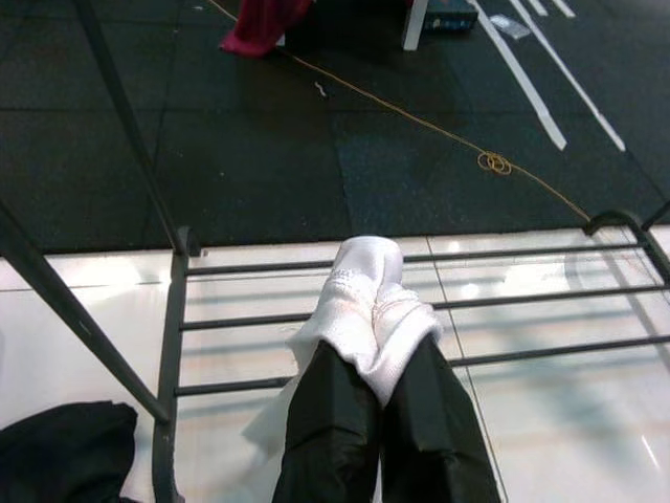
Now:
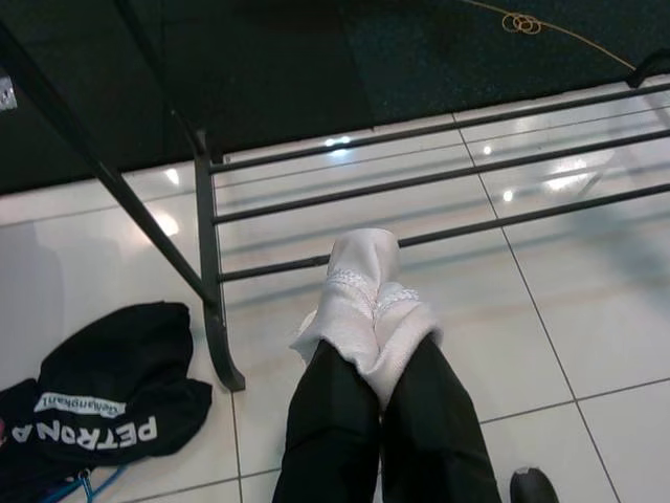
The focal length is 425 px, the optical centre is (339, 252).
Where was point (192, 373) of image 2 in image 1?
[126, 490]
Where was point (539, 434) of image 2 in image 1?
out of view
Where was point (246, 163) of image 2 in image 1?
[223, 268]
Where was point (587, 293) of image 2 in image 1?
[541, 438]
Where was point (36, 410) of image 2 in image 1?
out of view
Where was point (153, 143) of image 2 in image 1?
[132, 227]
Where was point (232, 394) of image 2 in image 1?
out of view
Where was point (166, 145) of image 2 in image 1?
[145, 231]
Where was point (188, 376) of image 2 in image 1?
[122, 494]
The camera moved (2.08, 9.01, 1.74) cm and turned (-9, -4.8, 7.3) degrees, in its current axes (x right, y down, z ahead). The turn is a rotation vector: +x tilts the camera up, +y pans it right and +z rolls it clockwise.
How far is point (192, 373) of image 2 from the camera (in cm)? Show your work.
Same point in image 1: (126, 490)
Lens distortion: small
Without the rotation = (126, 490) rotated by (9, 4.8, -7.3) degrees = (206, 423)
Parallax in y = 423 - 373 = 50 px
Pixels from centre = 423 - 252 = 171 px
Depth = (focal length × move down - pixels from centre × move ahead) / parallax = (425 × 9.01 - 171 × 1.74) / 50 = (3829.25 - 297.54) / 50 = 3531.71 / 50 = 70.6 cm
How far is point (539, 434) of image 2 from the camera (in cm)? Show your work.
Same point in image 1: out of view, so can't triangulate
Depth by eye ≈ 65.8 cm
